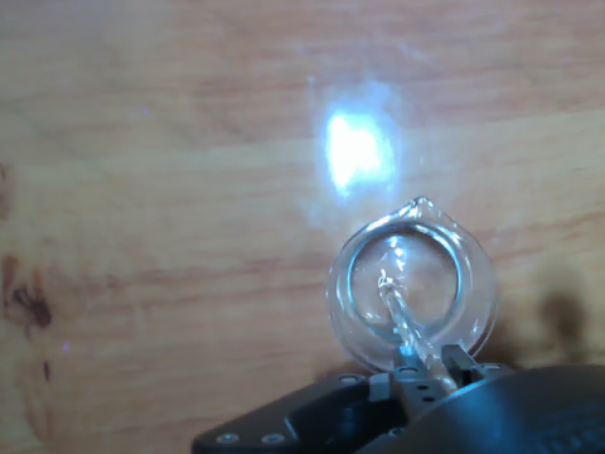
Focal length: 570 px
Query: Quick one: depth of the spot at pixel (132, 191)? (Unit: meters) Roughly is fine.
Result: 0.42 m
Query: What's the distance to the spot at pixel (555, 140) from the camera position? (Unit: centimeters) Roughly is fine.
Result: 38 cm
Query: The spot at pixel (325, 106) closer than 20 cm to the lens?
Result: No
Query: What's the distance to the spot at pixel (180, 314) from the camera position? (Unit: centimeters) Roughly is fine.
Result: 41 cm
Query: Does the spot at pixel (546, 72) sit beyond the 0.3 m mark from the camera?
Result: Yes
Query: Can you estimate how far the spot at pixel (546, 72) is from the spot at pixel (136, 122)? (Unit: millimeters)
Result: 287 mm
